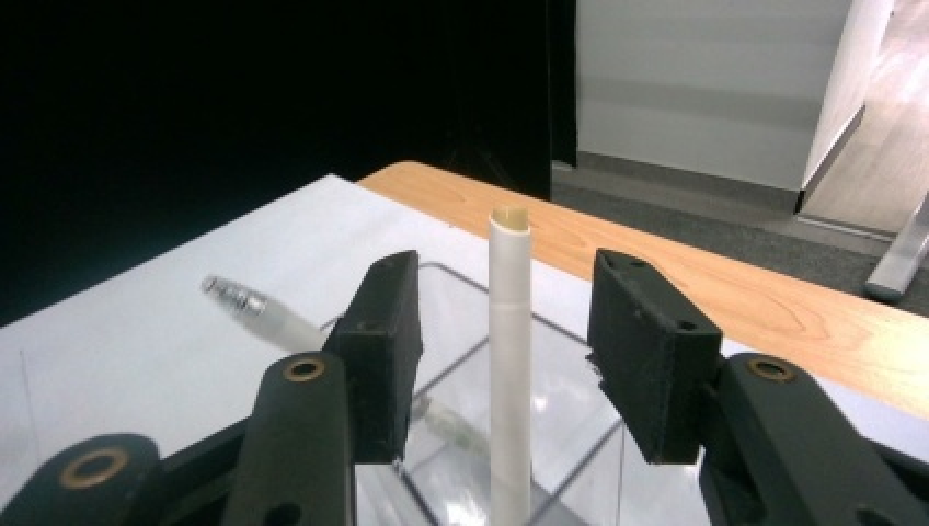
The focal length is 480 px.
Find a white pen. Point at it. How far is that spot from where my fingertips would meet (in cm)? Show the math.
Where the fingertips would meet: at (501, 289), depth ≈ 11.2 cm
White pen: at (261, 314), depth ≈ 13.0 cm
Forward = object depth - fingertip depth = 13.0 - 11.2 = 1.8 cm
Right of the fingertips ≈ -6.4 cm
Down from the fingertips ≈ 0.8 cm
Distance = sqrt(forward^2 + right^2 + down^2) = sqrt(1.8^2 + (-6.4)^2 + 0.8^2) = 6.7 cm
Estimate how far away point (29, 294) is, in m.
0.665
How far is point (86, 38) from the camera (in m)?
0.636
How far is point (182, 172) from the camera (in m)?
0.772
